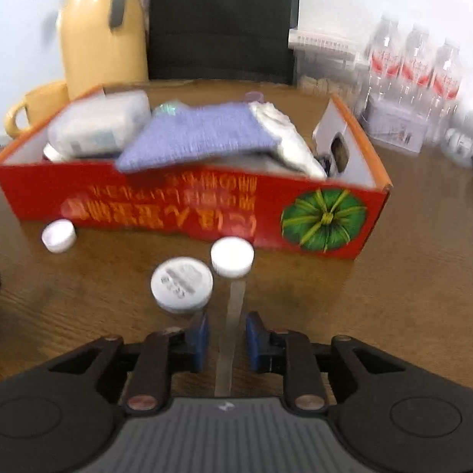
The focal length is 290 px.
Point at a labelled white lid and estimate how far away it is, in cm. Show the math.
Position in the image: (183, 282)
Opposite edges: (150, 285), (212, 285)
Size in the image = 212 - 150 = 62 px
True size ≈ 4.1 cm
Depth = focal length · true size / size in the image = 290 · 4.1 / 62 = 19.2 cm
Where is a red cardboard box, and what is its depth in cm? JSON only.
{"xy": [329, 218], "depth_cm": 18.2}
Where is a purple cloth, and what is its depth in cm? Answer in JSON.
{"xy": [191, 135], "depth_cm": 17.2}
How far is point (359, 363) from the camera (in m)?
0.07
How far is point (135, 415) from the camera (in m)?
0.05
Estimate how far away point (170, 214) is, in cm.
20.1
